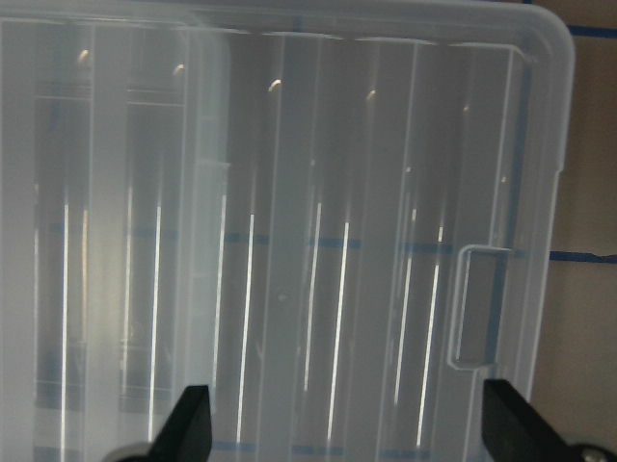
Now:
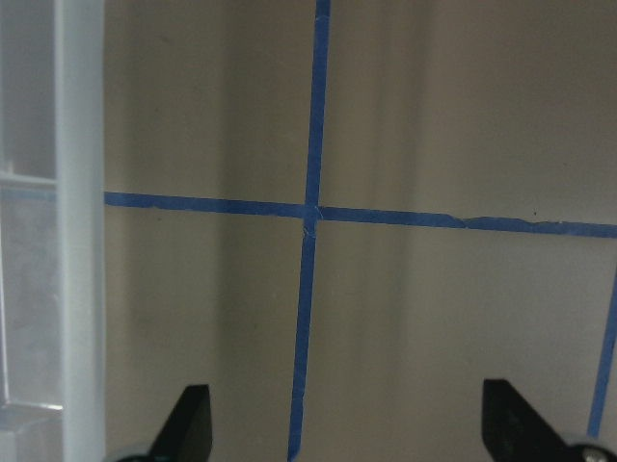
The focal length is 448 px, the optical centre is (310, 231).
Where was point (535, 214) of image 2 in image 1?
out of view
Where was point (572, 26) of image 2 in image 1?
out of view
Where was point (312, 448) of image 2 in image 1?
hidden
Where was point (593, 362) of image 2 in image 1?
out of view
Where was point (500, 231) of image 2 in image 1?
out of view
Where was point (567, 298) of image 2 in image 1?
out of view
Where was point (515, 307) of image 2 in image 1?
out of view
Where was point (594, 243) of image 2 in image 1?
out of view
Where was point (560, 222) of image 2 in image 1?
out of view
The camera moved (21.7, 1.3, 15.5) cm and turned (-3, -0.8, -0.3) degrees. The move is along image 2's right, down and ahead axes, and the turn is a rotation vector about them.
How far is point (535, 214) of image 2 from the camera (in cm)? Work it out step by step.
Match in image 1: out of view, so can't triangulate
Estimated depth ≈ 33.5 cm
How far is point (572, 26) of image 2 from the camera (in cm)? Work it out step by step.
Match in image 1: out of view, so can't triangulate
Estimated depth ≈ 31.4 cm
